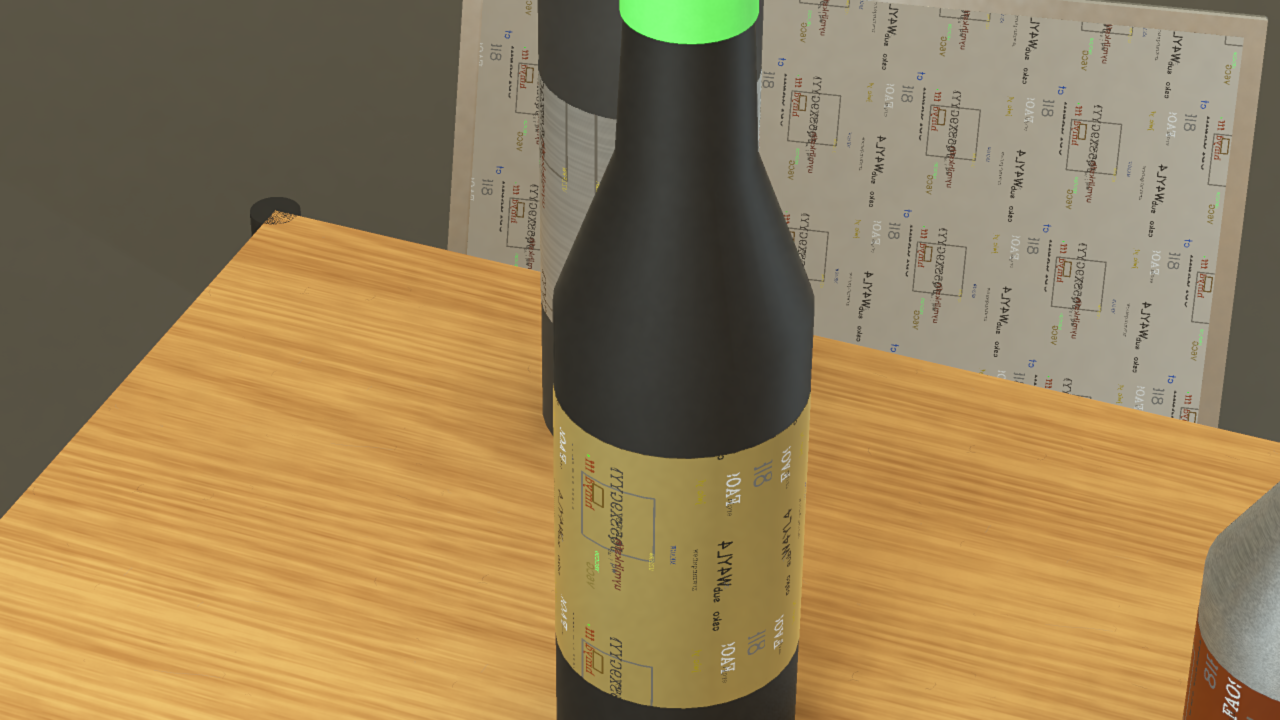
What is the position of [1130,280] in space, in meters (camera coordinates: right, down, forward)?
(0.210, -0.034, 1.399)

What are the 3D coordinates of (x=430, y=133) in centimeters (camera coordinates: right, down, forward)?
(-10.8, -11.6, 167.6)

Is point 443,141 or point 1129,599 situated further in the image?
point 443,141

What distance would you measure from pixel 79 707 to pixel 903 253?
64.4 centimetres

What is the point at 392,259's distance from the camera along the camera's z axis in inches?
39.56

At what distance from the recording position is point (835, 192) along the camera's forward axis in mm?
1411

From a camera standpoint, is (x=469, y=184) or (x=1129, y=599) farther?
(x=469, y=184)

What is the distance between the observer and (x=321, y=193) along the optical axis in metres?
1.63

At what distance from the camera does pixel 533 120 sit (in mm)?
1426

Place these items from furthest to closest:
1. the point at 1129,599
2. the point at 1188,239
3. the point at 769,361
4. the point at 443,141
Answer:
1. the point at 443,141
2. the point at 1188,239
3. the point at 1129,599
4. the point at 769,361

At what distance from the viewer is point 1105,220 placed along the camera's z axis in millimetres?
1394

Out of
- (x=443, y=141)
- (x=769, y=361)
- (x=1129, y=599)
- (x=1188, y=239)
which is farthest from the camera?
(x=443, y=141)

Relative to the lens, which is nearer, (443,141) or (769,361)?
(769,361)

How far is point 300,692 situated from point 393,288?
0.605 ft

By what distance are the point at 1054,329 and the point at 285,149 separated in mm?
449

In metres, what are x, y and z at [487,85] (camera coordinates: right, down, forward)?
(-0.067, -0.120, 1.426)

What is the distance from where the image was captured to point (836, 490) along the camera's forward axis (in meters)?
0.91

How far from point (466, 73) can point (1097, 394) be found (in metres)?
0.31

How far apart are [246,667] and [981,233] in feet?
2.04

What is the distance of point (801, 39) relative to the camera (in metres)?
1.40

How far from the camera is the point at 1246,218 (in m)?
1.62

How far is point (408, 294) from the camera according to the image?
990 millimetres

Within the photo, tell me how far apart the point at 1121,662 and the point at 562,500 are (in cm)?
17.6
